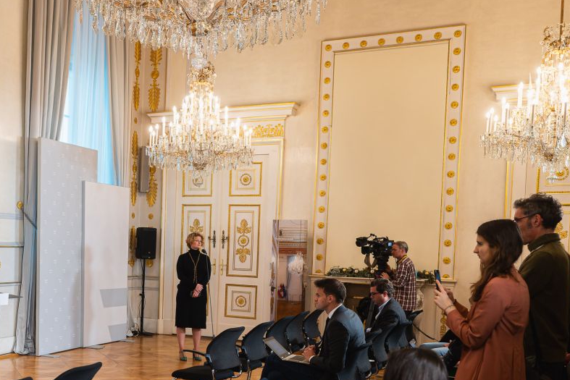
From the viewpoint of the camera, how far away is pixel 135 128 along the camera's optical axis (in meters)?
10.6

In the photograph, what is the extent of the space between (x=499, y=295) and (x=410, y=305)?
491cm

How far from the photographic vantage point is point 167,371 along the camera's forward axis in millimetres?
7230

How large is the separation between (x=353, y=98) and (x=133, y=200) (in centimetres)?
353

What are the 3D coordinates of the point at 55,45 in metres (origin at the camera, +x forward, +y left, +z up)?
(8.61, 2.88, 1.81)

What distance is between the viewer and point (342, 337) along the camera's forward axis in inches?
186

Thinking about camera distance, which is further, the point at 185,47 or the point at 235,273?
the point at 235,273

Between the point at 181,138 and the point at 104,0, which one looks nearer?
the point at 104,0

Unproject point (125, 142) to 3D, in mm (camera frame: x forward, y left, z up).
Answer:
(10103, 2344, 704)

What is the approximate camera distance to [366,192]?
9784 millimetres

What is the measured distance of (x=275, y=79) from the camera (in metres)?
10.5

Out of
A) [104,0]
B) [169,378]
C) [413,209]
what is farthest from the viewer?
[413,209]

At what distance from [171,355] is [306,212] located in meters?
2.89

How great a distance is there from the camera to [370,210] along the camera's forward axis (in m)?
9.73

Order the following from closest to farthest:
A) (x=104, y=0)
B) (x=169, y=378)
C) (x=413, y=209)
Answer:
(x=104, y=0), (x=169, y=378), (x=413, y=209)

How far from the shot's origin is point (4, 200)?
7.82 m

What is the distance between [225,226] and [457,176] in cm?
323

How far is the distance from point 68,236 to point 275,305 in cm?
307

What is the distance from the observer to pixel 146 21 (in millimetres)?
4658

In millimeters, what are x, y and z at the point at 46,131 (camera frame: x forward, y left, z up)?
(8384, 2948, 741)

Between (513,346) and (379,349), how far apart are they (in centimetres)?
253

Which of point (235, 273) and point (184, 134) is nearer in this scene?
point (184, 134)

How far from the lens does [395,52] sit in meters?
9.92
